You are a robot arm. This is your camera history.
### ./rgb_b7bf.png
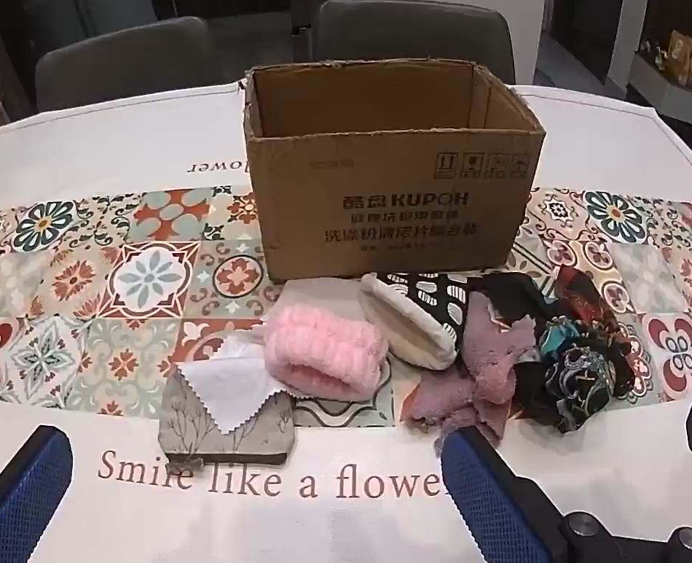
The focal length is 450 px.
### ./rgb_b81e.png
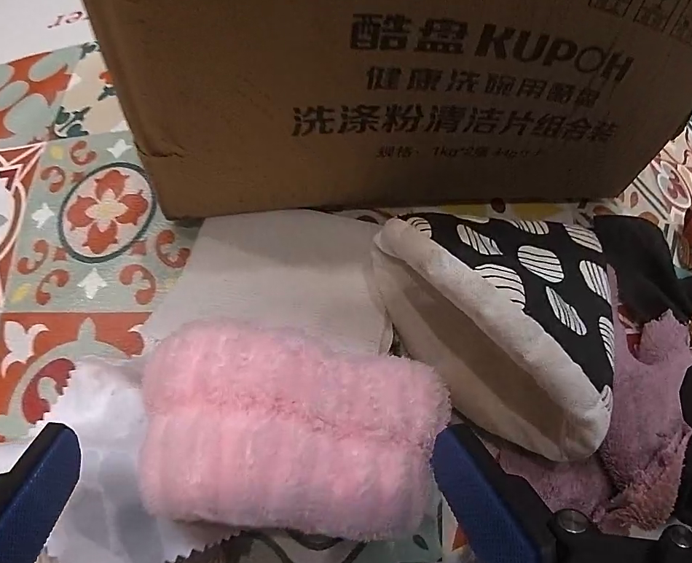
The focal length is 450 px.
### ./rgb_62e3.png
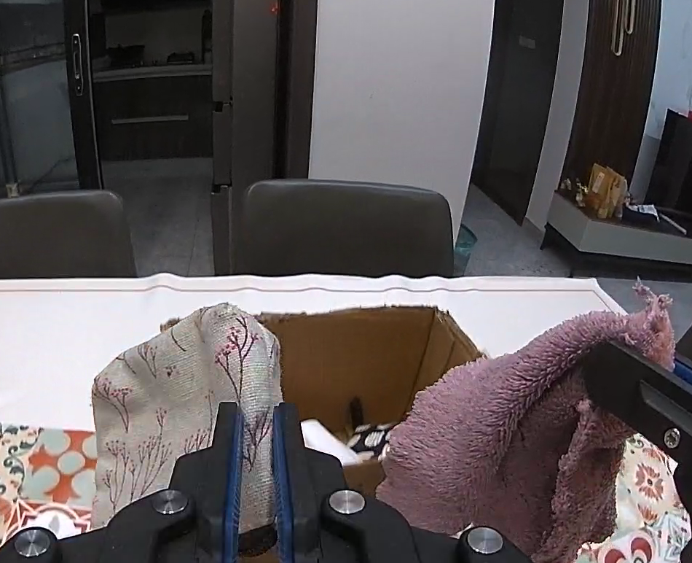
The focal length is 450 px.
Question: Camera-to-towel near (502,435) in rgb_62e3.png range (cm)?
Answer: about 13.7 centimeters

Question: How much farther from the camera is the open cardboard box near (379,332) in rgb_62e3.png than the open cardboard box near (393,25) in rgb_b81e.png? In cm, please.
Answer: 27.7 centimeters

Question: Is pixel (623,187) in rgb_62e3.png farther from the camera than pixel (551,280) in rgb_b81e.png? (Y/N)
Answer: Y

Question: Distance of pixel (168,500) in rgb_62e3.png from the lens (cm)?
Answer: about 7.4 centimeters

